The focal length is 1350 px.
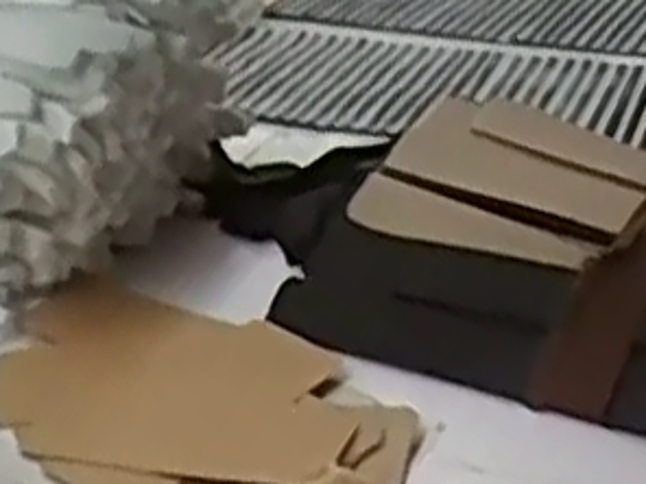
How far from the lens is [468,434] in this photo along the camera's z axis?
0.685m

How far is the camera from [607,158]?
0.786 metres

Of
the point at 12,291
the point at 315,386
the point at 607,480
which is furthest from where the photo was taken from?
the point at 12,291

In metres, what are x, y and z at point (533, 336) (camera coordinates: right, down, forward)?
(0.114, 0.051, 0.724)

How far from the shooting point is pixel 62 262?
0.807 metres

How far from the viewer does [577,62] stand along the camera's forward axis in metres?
1.229

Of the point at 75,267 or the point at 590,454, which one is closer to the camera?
the point at 590,454

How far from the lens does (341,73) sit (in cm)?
120.4

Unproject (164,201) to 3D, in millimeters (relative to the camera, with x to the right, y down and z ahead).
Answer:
(-105, -27, 901)

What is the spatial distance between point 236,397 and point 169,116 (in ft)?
0.801

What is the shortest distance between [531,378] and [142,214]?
0.986 ft

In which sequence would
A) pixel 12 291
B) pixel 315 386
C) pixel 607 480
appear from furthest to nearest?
pixel 12 291
pixel 315 386
pixel 607 480

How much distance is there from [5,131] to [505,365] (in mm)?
302

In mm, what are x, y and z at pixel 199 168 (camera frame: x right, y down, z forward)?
(-87, -52, 963)

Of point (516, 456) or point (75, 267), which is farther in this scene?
point (75, 267)

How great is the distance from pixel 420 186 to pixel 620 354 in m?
0.169

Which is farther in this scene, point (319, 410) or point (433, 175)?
point (433, 175)

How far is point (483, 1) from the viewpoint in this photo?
1.430m

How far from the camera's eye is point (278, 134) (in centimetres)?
109.5

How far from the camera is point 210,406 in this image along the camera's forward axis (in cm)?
69.9

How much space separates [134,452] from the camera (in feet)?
2.210

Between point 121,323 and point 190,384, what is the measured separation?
3.58 inches

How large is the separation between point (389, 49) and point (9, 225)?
58.4cm
